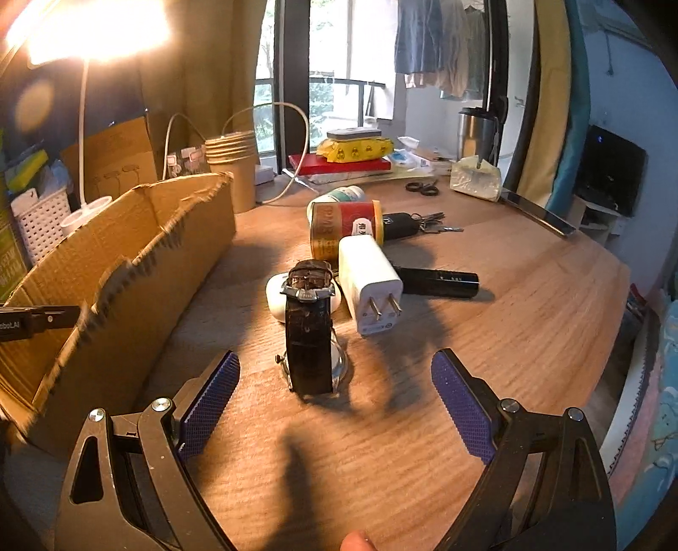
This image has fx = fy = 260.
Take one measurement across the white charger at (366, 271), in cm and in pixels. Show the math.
Real size ≈ 7.1 cm
Endpoints: (353, 235), (388, 329)
Size in the image = √((388 - 353)² + (329 - 235)²) = 100 px
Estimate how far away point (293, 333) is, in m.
0.12
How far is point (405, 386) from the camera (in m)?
0.14
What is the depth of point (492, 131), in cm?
42.2
